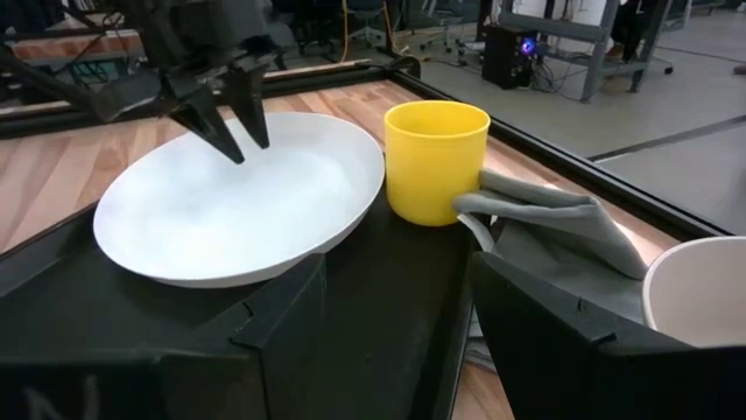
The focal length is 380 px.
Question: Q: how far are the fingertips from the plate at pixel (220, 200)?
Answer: Looks like 31.8 cm.

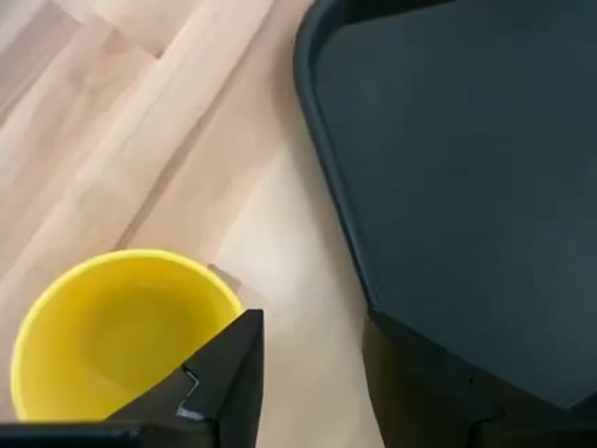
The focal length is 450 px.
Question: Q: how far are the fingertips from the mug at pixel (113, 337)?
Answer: Looks like 16.9 cm.

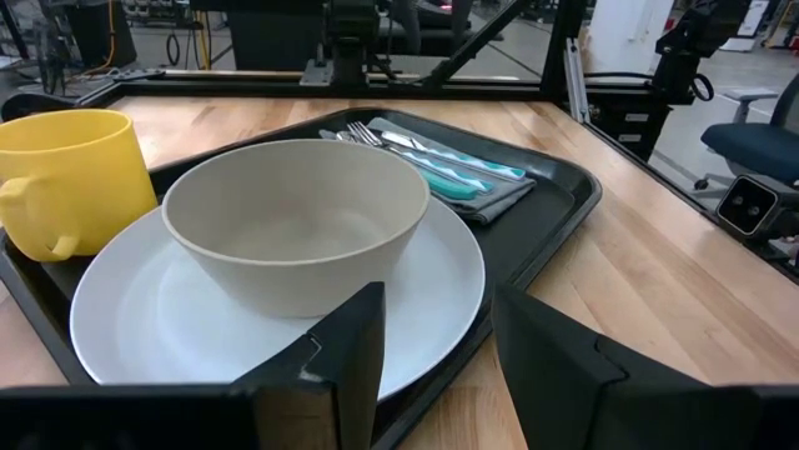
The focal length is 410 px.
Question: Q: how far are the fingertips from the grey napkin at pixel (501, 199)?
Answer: Looks like 30.0 cm.

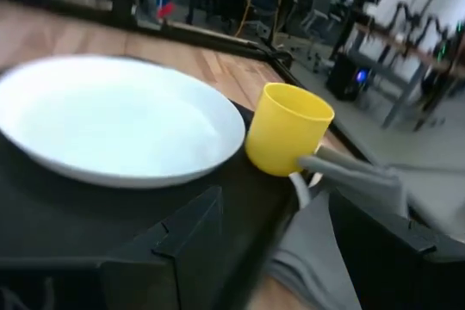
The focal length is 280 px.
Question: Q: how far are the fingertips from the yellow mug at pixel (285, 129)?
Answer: Looks like 19.8 cm.

